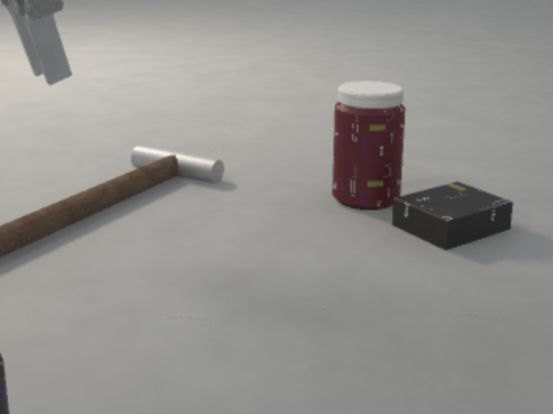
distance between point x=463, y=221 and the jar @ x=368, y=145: 12.1 cm
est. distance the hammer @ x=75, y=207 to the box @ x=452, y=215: 34.6 cm
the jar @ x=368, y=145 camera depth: 73.1 cm
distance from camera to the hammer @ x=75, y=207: 71.1 cm
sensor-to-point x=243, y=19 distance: 220.1 cm
